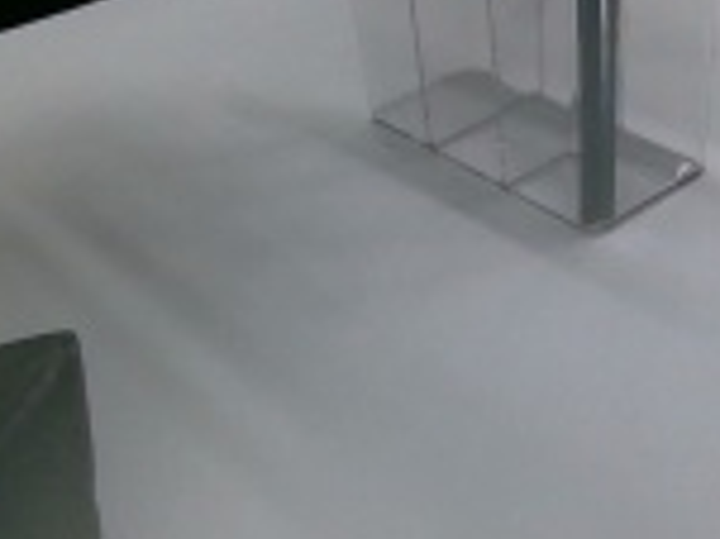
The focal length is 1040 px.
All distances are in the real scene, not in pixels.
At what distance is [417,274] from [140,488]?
10.8 centimetres

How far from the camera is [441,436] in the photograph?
0.877ft

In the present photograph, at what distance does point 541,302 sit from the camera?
306mm

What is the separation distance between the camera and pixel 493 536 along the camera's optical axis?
0.239 m

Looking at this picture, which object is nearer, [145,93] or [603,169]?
[603,169]

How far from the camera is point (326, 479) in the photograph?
0.262m

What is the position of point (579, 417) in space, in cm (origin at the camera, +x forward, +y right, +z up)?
(26.5, 5.8, -3.9)

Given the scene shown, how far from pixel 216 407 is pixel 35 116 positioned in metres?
0.227

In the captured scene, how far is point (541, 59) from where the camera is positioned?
1.014ft

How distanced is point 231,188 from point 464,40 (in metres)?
0.106

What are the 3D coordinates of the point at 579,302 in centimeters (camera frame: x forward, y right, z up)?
(30.3, 6.6, -1.0)

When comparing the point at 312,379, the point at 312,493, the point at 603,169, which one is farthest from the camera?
the point at 603,169

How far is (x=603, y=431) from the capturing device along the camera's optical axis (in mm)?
260

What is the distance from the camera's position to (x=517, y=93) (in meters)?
0.327

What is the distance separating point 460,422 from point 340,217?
11.3 cm

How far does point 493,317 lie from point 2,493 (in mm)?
238

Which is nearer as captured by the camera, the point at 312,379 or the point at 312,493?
the point at 312,493

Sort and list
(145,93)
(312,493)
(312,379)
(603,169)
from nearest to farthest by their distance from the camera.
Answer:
(312,493) < (312,379) < (603,169) < (145,93)

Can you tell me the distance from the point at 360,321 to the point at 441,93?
96 millimetres

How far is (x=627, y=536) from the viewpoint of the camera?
0.232m

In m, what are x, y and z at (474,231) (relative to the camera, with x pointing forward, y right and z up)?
(0.342, 0.039, 0.012)

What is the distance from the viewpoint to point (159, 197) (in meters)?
0.391

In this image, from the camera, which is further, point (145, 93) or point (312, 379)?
point (145, 93)
